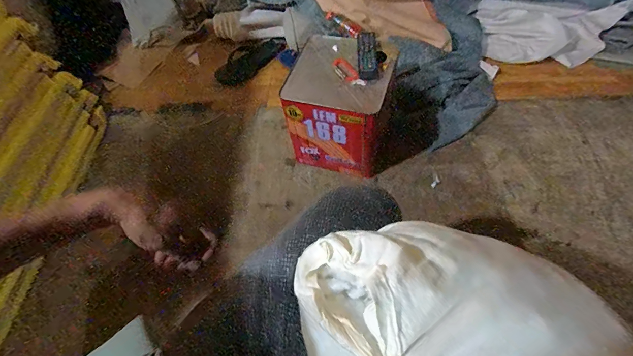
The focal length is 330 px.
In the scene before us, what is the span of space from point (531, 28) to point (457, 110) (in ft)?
1.360

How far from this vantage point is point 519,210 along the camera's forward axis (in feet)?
2.604

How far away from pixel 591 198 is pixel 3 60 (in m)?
1.385

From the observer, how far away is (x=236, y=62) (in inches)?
45.81

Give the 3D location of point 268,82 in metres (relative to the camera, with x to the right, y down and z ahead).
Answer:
(-0.161, -0.325, 1.131)

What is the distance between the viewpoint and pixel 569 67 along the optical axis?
100.9 cm

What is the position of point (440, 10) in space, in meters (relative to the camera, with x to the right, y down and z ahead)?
(0.397, -0.536, 1.068)

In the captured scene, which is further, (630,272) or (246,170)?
(246,170)

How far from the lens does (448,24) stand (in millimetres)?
1058

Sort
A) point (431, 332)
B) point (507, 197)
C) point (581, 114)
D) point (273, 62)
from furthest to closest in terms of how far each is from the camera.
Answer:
point (273, 62)
point (581, 114)
point (507, 197)
point (431, 332)

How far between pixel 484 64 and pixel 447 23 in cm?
18.3

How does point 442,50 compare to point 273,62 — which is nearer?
point 442,50

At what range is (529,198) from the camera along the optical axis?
2.649 ft

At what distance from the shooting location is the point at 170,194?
979 millimetres

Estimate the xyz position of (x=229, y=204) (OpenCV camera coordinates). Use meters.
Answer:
(-0.251, 0.077, 0.966)

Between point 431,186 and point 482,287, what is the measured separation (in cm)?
61.4

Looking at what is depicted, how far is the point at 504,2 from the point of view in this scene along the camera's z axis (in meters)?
1.109

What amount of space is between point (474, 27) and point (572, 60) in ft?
0.996

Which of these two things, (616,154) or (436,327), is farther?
(616,154)

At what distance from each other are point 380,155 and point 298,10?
55.7cm

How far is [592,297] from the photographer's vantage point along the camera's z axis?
33.3cm

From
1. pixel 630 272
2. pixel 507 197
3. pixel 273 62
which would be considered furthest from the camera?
pixel 273 62

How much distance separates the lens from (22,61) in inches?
30.61
